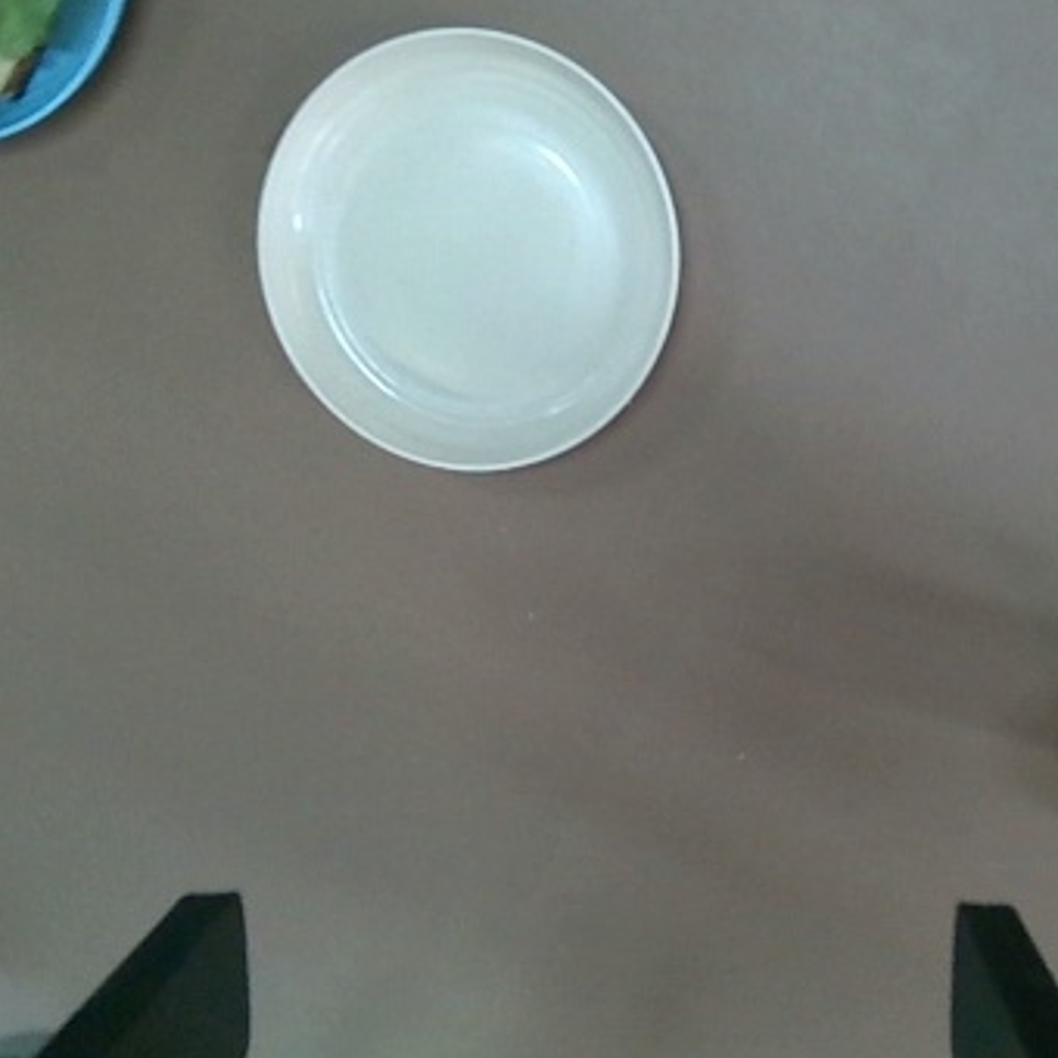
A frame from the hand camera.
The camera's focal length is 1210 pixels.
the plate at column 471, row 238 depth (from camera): 56.5 centimeters
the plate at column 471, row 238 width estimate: 19.8 centimeters
